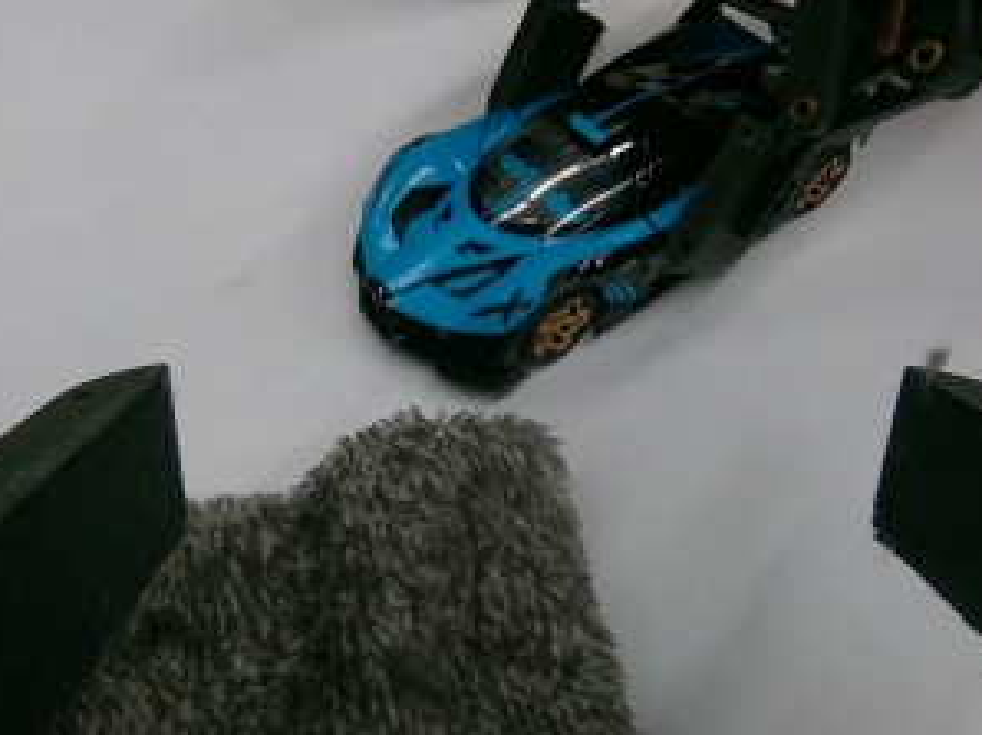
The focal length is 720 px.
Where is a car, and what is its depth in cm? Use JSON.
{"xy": [525, 205], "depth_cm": 17.5}
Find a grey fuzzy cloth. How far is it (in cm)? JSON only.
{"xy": [370, 604], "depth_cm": 11.5}
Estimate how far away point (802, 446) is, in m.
0.161
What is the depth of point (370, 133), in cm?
23.8
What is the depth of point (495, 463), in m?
0.132
